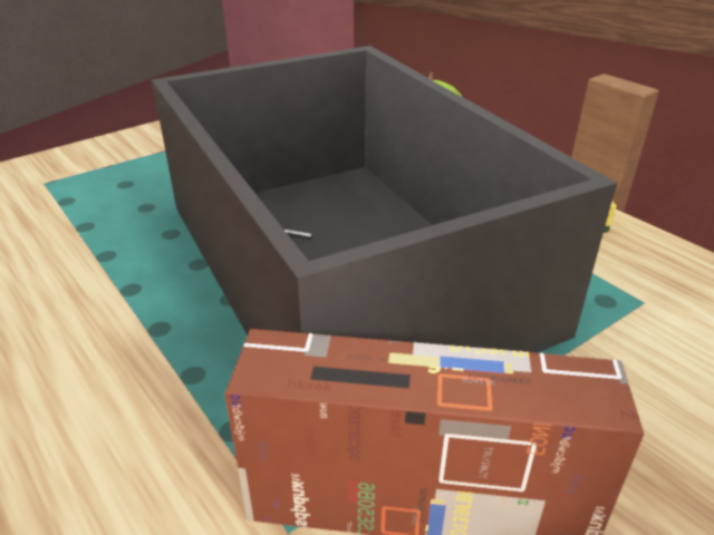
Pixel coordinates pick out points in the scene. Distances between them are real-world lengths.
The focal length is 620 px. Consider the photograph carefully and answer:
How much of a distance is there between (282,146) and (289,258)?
301 millimetres

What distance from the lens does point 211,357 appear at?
415mm

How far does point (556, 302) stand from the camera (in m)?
0.40

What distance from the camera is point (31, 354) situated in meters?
0.42

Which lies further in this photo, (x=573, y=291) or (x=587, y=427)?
(x=573, y=291)

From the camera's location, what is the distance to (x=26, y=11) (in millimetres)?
2487

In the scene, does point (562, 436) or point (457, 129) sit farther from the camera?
point (457, 129)

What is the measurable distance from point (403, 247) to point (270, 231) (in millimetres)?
68

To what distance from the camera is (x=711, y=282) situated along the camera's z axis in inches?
19.02

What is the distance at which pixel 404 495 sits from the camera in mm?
288

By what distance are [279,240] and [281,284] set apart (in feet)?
0.07

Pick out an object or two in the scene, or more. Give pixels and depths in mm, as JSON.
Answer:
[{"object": "box", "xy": [428, 437], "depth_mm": 263}]

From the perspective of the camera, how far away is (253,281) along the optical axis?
0.37m

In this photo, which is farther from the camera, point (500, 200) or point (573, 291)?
point (500, 200)

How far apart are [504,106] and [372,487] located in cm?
273.0

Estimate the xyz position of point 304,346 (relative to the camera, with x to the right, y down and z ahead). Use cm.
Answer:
(-2.4, 3.6, 28.5)

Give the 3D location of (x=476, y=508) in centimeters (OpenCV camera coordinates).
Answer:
(5.5, 11.1, 28.8)

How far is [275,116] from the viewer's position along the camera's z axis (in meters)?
0.56
